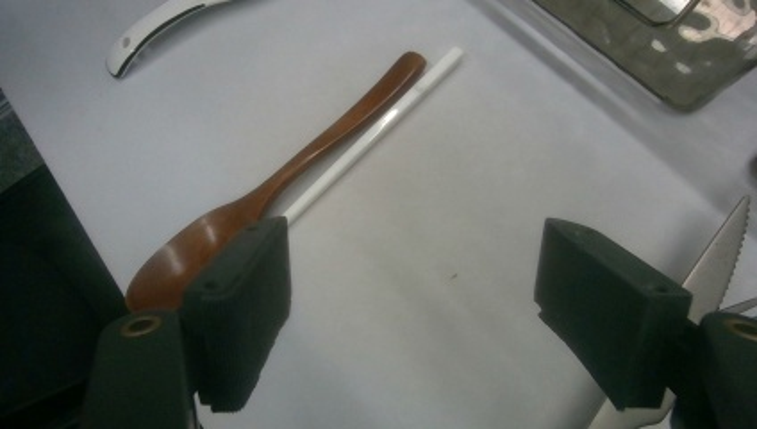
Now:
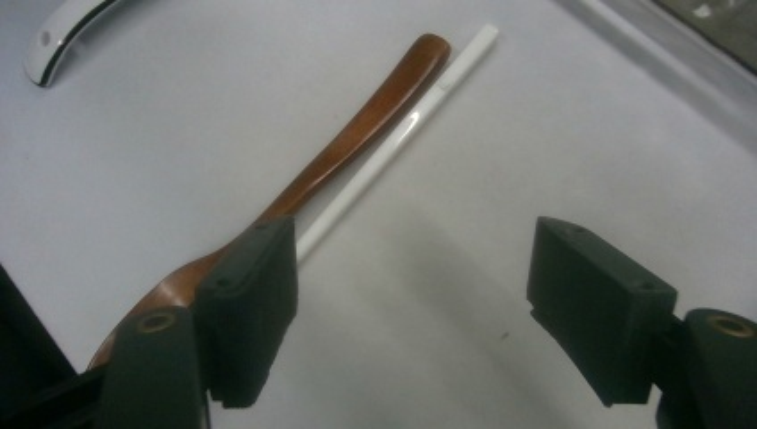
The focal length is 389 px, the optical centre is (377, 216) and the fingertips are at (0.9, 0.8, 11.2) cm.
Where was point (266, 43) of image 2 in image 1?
[289, 54]
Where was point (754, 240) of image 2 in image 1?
[648, 212]
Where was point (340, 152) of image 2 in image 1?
[336, 133]
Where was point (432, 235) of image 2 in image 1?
[404, 199]
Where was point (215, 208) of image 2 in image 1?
[238, 170]
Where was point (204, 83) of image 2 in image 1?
[239, 80]
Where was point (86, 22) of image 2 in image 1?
[157, 32]
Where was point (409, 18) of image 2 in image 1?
[398, 39]
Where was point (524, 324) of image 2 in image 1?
[470, 268]
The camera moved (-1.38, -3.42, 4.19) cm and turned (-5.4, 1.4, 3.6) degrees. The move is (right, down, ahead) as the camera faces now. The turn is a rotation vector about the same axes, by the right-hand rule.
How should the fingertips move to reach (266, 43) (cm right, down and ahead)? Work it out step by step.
In image 1: (289, 54)
Lens distortion: small
Corrected for the turn = (289, 54) rotated by (5.4, -1.4, -3.6) degrees = (263, 14)
Shift in y = 14 - 43 = -29 px
Pixels from centre = 14 - 216 = -202 px
Depth = (focal length * move down - pixels from centre * move ahead) / shift = (389 * (-3.42) - (-202) * 4.19) / (-29) = (-1330.38 - (-846.38)) / (-29) = -484 / (-29) = 16.7 cm
Right of the camera = (x - centre x) * depth / focal length = (266 - 377) * 16.7 / 389 = -4.8 cm
Down from the camera = (y - centre y) * depth / focal length = (43 - 216) * 16.7 / 389 = -7.4 cm
From the fingertips = (right, down, depth) - fingertips = (-4.8, -7.4, 16.7) - (0.9, 0.8, 11.2) = (-5.7, -8.2, 5.5) cm
Between the fingers? no
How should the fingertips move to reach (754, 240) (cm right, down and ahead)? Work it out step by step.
In image 1: (648, 212)
Lens distortion: small
Corrected for the turn = (648, 212) rotated by (5.4, -1.4, -3.6) degrees = (634, 159)
Shift in x = 634 - 754 = -120 px
Pixels from centre = 634 - 377 = 257 px
Depth = (focal length * move right - pixels from centre * move ahead) / shift = (389 * (-1.38) - 257 * 4.19) / (-120) = (-536.82 - 1076.83) / (-120) = -1613.65 / (-120) = 13.4 cm
Right of the camera = (x - centre x) * depth / focal length = (754 - 377) * 13.4 / 389 = 13.0 cm
Down from the camera = (y - centre y) * depth / focal length = (240 - 216) * 13.4 / 389 = 0.8 cm
From the fingertips = (right, down, depth) - fingertips = (13.0, 0.8, 13.4) - (0.9, 0.8, 11.2) = (12.1, 0.0, 2.2) cm
Between the fingers? no
